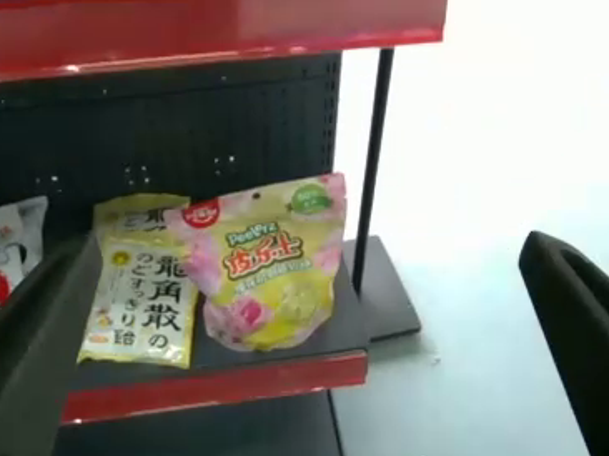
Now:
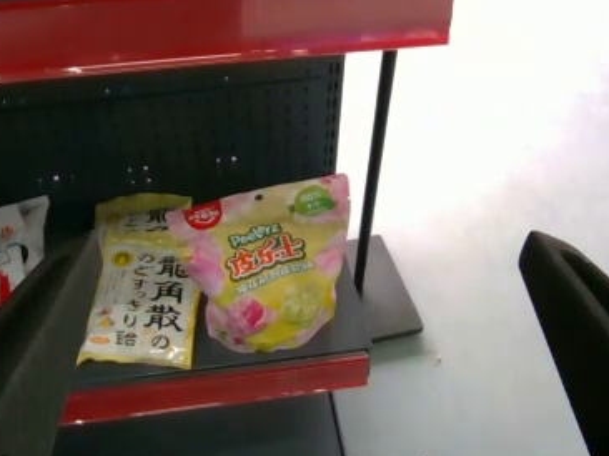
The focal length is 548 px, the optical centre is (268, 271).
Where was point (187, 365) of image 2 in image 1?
[185, 364]
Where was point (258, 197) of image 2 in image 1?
[256, 195]
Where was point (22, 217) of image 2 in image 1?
[20, 217]
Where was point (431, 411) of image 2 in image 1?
[430, 410]
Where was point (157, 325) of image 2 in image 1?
[155, 324]
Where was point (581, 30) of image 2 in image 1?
[578, 30]
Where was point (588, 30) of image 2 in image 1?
[585, 30]
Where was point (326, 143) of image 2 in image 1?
[324, 142]
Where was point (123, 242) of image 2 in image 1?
[122, 241]
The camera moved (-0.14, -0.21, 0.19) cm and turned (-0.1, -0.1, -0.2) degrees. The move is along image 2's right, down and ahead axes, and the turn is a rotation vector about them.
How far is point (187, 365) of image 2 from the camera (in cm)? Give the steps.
Match in image 1: (185, 364)
Lens distortion: small
Without the rotation = (185, 364) rotated by (0.1, 0.1, 0.2) degrees = (186, 363)
Shift in y = 363 − 365 = -2 px, too small to triangulate
Depth ≈ 61.1 cm
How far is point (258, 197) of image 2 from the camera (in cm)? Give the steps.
Match in image 1: (256, 195)
Lens distortion: small
Without the rotation = (256, 195) rotated by (0.1, 0.1, 0.2) degrees = (257, 194)
Shift in y = 194 − 197 = -3 px, too small to triangulate
Depth ≈ 50.2 cm
